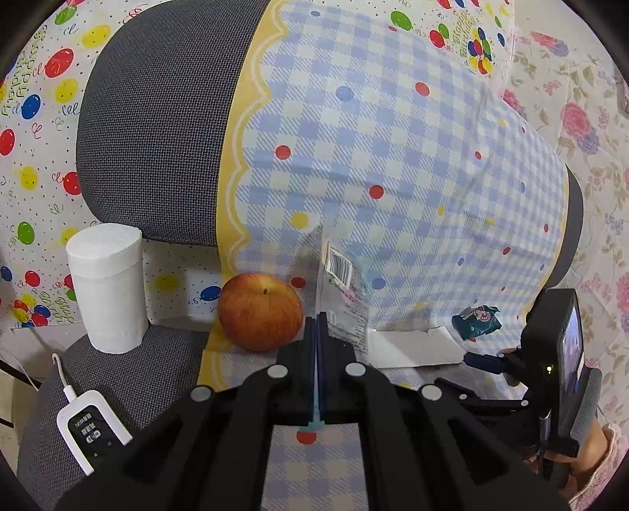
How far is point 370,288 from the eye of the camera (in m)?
0.254

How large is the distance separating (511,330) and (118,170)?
0.617 metres

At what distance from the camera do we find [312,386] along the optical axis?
75 millimetres

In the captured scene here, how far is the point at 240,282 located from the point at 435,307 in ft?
0.860

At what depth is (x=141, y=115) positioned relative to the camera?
13.6 cm

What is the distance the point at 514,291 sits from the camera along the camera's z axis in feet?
1.081

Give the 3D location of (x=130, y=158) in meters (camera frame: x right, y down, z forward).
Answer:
(-0.158, -0.092, 0.150)

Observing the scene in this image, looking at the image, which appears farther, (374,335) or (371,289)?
(374,335)

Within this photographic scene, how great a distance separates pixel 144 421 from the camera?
12.4 centimetres

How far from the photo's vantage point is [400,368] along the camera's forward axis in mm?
227

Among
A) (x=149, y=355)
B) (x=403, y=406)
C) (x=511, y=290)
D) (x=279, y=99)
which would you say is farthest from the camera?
(x=511, y=290)

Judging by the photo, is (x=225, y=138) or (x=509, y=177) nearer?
(x=225, y=138)

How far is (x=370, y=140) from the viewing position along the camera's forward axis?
0.178m

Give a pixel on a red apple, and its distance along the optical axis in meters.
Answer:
[260,311], 0.197 meters

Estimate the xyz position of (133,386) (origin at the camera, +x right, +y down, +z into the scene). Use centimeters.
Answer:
(-15.4, 10.4, 14.5)

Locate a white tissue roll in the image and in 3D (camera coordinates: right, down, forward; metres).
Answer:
(106, 287), at (-0.160, 0.017, 0.136)

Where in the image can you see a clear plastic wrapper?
(346, 299)

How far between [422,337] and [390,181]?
0.698 feet

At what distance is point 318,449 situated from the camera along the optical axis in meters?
0.148

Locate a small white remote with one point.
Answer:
(92,429)

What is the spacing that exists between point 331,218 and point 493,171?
8.56 inches

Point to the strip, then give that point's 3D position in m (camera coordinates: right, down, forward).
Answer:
(413,348), at (0.123, 0.103, 0.271)
